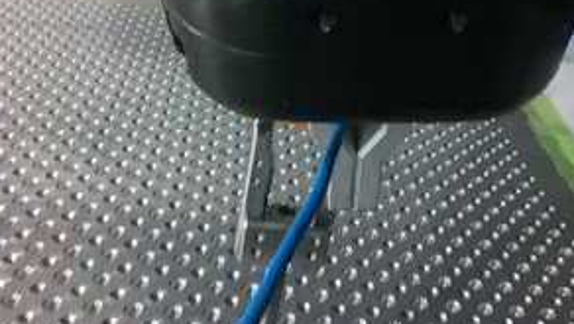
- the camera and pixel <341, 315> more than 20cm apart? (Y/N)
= Y.
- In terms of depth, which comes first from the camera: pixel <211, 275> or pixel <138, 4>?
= pixel <211, 275>
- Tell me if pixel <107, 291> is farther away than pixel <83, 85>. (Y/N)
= N.
